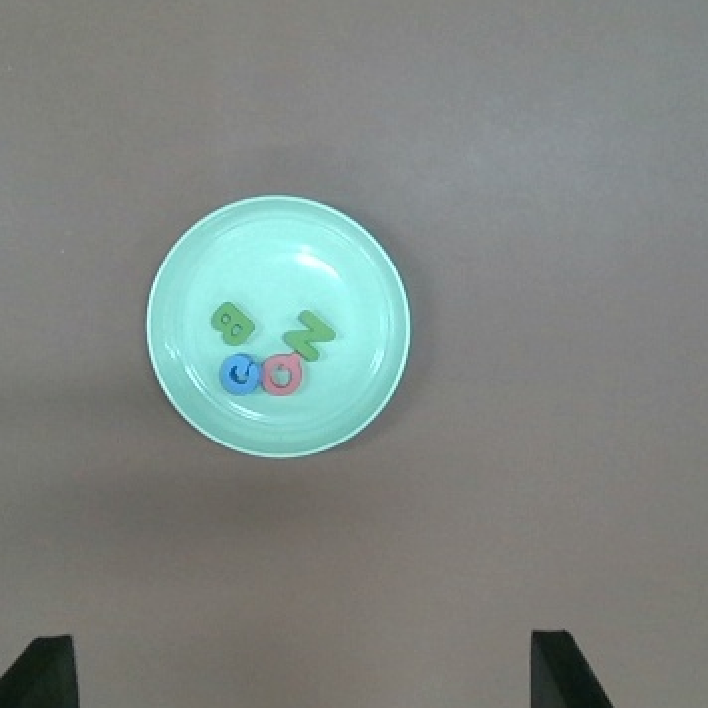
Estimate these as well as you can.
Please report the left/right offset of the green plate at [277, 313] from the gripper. Left by 4.5 cm
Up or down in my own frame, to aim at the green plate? Up
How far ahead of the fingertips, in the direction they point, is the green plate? Approx. 44.1 cm
